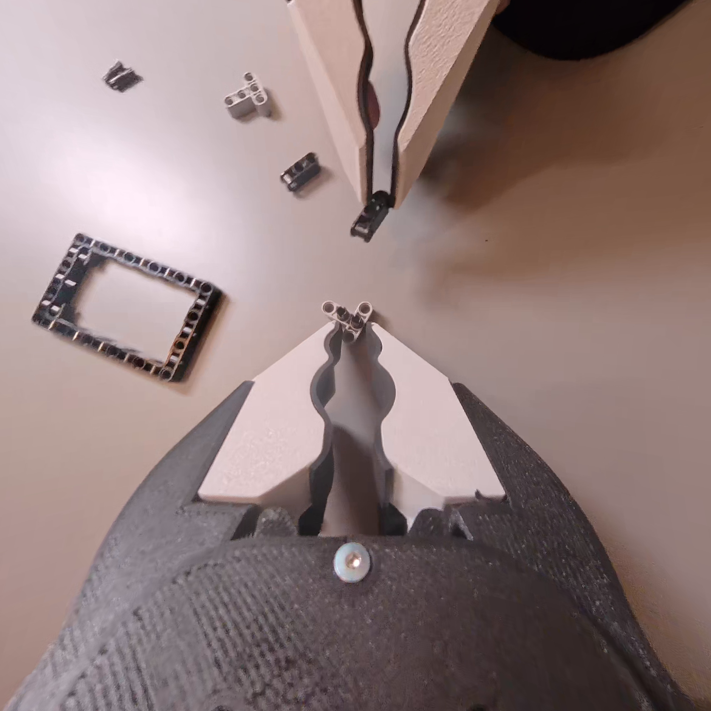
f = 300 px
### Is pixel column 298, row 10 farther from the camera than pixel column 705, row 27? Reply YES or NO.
NO.

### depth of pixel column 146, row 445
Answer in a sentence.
As far as I can tell, pixel column 146, row 445 is 6.2 inches from the camera.

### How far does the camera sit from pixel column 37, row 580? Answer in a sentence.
The camera is separated from pixel column 37, row 580 by 6.0 inches.

